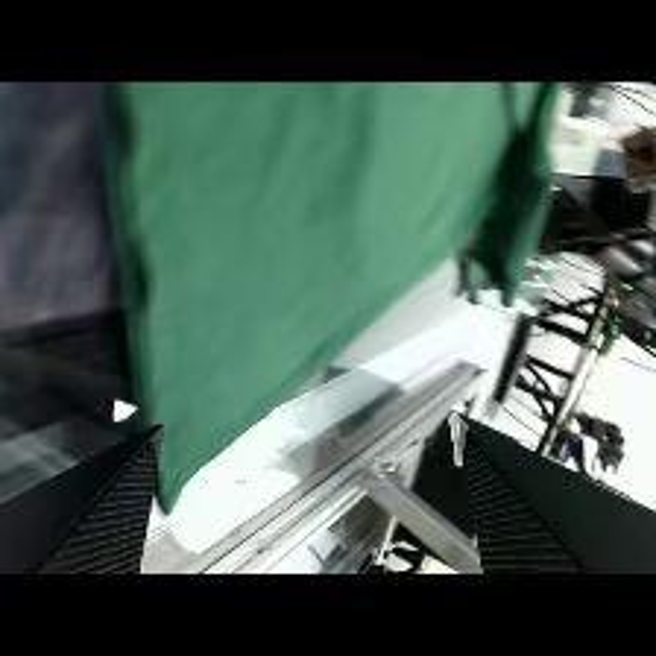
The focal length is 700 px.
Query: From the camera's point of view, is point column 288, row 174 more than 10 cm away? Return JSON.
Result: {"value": true}
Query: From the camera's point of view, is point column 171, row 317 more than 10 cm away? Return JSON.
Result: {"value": true}
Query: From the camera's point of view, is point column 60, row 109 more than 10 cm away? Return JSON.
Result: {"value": true}
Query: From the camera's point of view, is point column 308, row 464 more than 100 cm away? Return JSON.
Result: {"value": false}
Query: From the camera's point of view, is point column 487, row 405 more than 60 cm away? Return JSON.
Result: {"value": true}
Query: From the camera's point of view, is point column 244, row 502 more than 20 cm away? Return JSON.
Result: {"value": true}
